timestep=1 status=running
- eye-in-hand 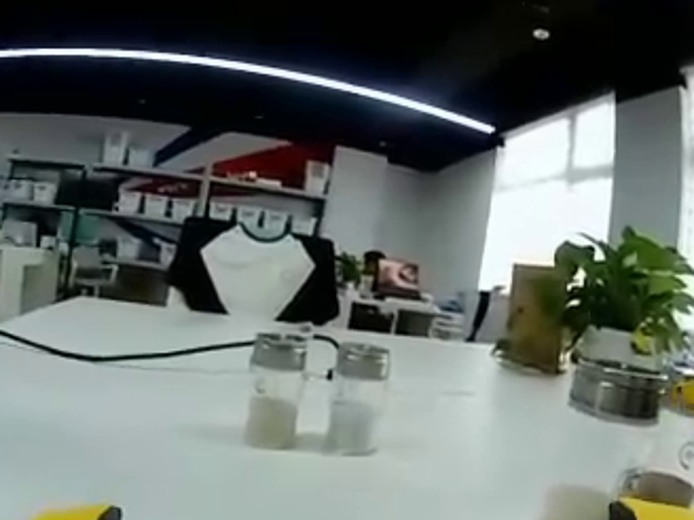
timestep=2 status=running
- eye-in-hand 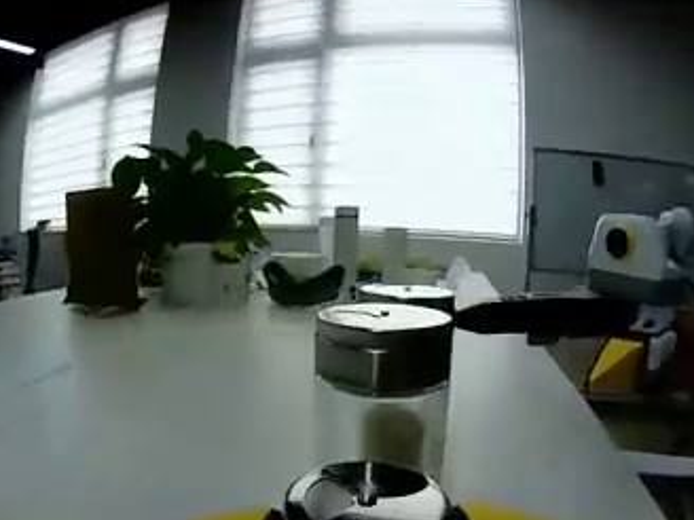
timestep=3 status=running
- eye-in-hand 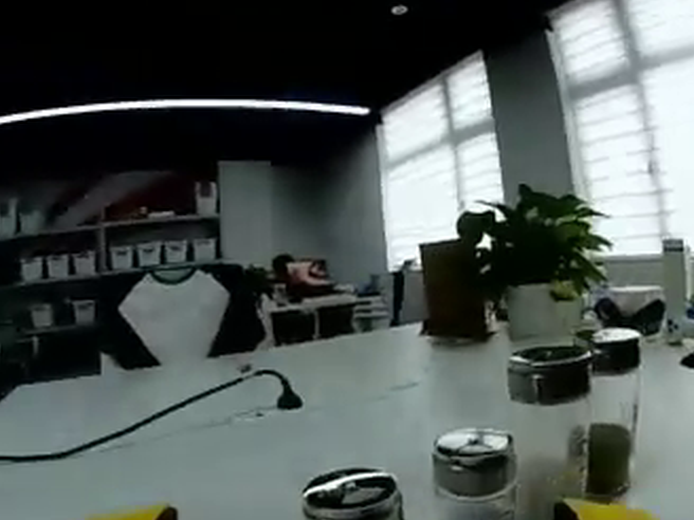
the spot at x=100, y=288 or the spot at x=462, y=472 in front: the spot at x=462, y=472
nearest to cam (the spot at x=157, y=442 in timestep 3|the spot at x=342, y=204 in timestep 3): the spot at x=157, y=442 in timestep 3
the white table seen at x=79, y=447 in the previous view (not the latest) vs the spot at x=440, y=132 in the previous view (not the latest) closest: the white table seen at x=79, y=447 in the previous view (not the latest)
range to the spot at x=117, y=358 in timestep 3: 1.03 m
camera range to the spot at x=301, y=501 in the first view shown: 0.25 m
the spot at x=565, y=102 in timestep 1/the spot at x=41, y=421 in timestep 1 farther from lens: the spot at x=565, y=102 in timestep 1
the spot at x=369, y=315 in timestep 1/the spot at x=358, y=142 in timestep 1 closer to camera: the spot at x=369, y=315 in timestep 1
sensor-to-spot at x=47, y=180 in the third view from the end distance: 4.36 m
